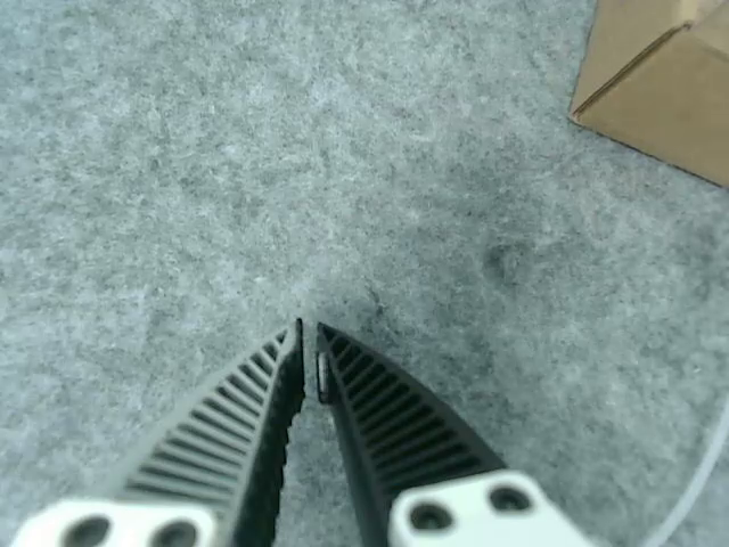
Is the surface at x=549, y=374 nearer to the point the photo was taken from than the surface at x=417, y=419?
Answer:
No.
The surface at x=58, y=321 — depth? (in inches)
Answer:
Around 5.8 inches.
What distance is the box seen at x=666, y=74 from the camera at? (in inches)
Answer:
Around 5.5 inches.
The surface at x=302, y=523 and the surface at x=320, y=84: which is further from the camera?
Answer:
The surface at x=320, y=84.
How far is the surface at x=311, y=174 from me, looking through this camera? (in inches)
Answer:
Around 6.5 inches.
